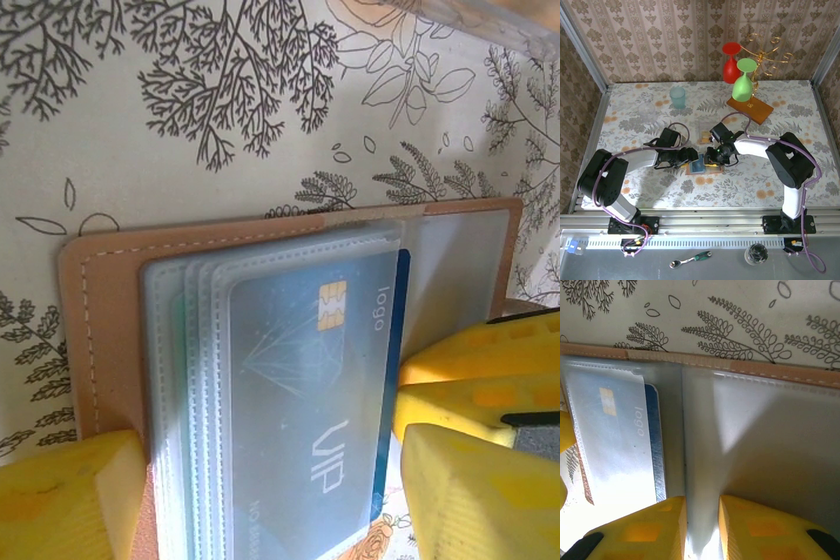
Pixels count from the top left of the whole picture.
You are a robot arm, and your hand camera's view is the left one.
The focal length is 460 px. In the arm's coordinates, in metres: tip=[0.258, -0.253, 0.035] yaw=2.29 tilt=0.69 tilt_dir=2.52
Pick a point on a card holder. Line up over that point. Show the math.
Card holder: at (100, 329)
Where the gripper would land: (246, 429)
Error right in the picture ≈ -0.025 m
Error up in the picture ≈ 0.029 m
Picture right, in the arm's axes = (cos(yaw), sin(yaw)) = (cos(2.29), sin(2.29)) = (-0.659, 0.752)
Picture up, in the arm's axes = (-sin(yaw), cos(yaw)) = (-0.752, -0.659)
Move = error right × picture right + error up × picture up = -0.025 × (-0.659, 0.752) + 0.029 × (-0.752, -0.659) = (-0.005, -0.038) m
Goal = tip + move = (0.258, -0.253) + (-0.005, -0.038) = (0.253, -0.291) m
Distance to move = √((-0.005)² + (-0.038)²) = 0.038 m
Already lined up (within 0.02 m)? 0.038 ≥ 0.02, so no
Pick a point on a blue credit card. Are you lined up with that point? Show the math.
Blue credit card: at (308, 399)
Where the gripper would land: (246, 429)
Error right in the picture ≈ 0.018 m
Error up in the picture ≈ 0.001 m
Picture right, in the arm's axes = (cos(yaw), sin(yaw)) = (cos(2.29), sin(2.29)) = (-0.659, 0.752)
Picture up, in the arm's axes = (-sin(yaw), cos(yaw)) = (-0.752, -0.659)
Move = error right × picture right + error up × picture up = 0.018 × (-0.659, 0.752) + 0.001 × (-0.752, -0.659) = (-0.013, 0.013) m
Goal = tip + move = (0.258, -0.253) + (-0.013, 0.013) = (0.245, -0.240) m
Distance to move = √((-0.013)² + 0.013²) = 0.018 m
Lined up (within 0.02 m)? 0.018 < 0.02, so yes
